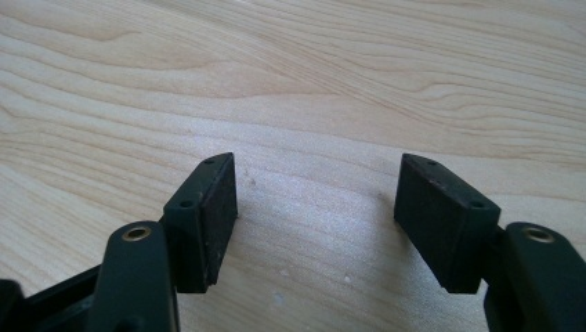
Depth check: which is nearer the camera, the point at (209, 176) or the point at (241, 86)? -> The point at (209, 176) is in front.
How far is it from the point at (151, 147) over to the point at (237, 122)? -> 3.6 cm or so.
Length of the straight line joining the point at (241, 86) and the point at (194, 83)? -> My estimate is 2.2 cm.
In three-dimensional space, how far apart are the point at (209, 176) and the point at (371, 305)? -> It comes to 6.4 cm.
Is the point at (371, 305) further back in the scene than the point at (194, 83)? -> No
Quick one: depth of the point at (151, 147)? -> Somewhere near 12.2 cm.
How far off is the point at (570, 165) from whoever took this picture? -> 11.9 cm, roughly.
